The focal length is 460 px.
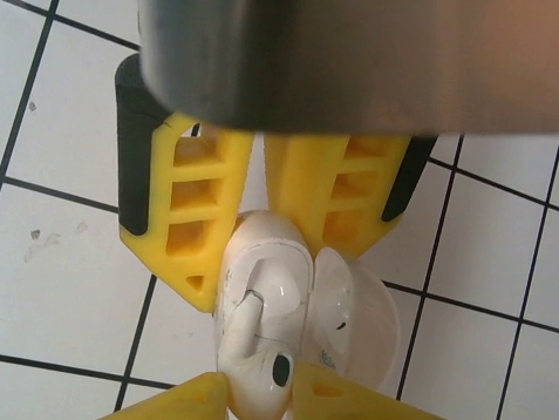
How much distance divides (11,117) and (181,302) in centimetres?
14.8

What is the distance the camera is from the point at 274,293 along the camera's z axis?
104mm

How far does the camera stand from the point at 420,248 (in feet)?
1.171

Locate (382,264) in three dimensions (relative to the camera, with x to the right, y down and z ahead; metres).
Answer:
(0.075, 0.040, 0.345)

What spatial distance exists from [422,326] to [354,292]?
0.279 m

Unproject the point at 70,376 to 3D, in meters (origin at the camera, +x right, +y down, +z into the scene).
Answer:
(-0.125, 0.099, 0.266)

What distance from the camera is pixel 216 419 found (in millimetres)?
68

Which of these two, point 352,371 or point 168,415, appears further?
point 352,371

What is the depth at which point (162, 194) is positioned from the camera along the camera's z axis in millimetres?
93

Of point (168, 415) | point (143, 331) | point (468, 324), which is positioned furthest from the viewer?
point (468, 324)

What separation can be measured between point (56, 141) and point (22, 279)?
83mm

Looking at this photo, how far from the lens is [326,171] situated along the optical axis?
0.102 m

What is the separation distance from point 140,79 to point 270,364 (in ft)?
0.183

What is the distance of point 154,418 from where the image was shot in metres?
0.069

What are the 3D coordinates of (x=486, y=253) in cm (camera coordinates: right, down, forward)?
(16.5, 3.5, 38.0)

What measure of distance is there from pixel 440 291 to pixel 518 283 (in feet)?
0.258

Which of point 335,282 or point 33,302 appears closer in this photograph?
point 335,282

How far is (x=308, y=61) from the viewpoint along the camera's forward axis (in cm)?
3.3

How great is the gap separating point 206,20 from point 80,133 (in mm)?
264

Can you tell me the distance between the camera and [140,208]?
0.094 metres

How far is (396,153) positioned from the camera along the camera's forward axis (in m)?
0.103

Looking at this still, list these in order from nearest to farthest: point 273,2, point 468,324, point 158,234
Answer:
point 273,2 → point 158,234 → point 468,324

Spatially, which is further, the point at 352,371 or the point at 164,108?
the point at 352,371
